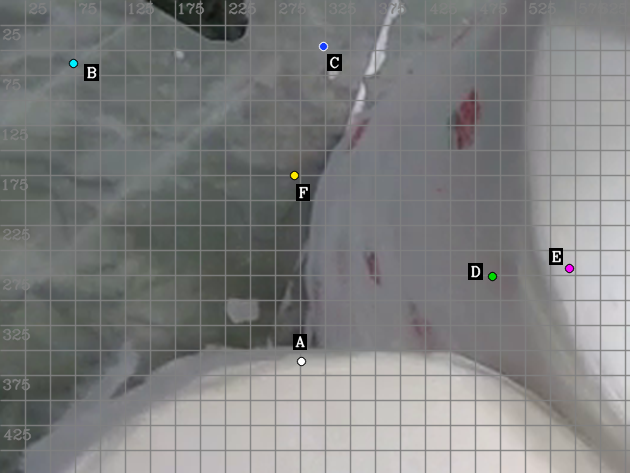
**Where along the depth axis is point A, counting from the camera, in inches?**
Approximately 5.4 in.

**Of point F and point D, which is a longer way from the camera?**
Point F is more distant.

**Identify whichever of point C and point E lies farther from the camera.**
Point C is further.

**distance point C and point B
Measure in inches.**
roughly 2.3 in

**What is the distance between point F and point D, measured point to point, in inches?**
They're about 4.3 in apart.

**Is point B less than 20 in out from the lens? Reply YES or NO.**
YES

